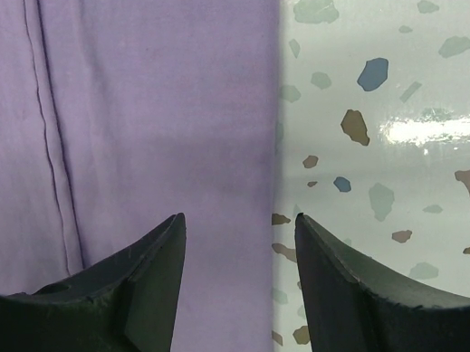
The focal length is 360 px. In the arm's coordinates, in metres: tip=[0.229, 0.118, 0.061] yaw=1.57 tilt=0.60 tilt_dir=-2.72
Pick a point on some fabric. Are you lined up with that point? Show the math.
Fabric: at (111, 90)
Spot straight below the gripper: (266, 181)
Gap right in the picture: about -0.089 m
Gap up in the picture: about 0.047 m
Picture right, in the arm's axes = (cos(yaw), sin(yaw)) = (cos(1.57), sin(1.57)) = (0.001, 1.000)
Picture up, in the arm's axes = (-sin(yaw), cos(yaw)) = (-1.000, 0.001)
Move = gap right * picture right + gap up * picture up = -0.089 * (0.001, 1.000) + 0.047 * (-1.000, 0.001) = (-0.047, -0.089) m
Target = tip + move = (0.229, 0.118) + (-0.047, -0.089) = (0.182, 0.029) m
Length of the move = sqrt((-0.047)^2 + (-0.089)^2) = 0.101 m
Lined up (within 0.02 m)? 0.101 >= 0.02, so no
